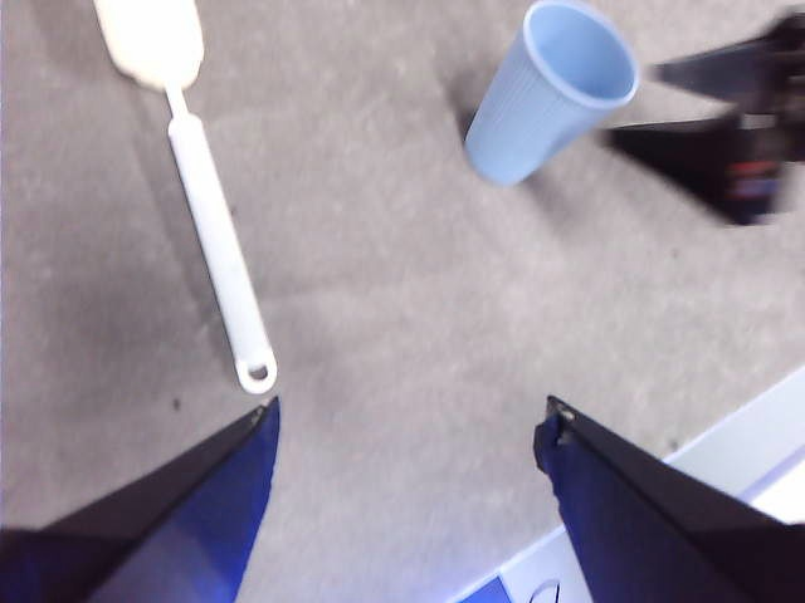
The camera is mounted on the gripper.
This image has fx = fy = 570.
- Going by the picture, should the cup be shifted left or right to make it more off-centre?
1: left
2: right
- 2
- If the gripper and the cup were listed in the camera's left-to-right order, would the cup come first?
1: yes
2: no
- 2
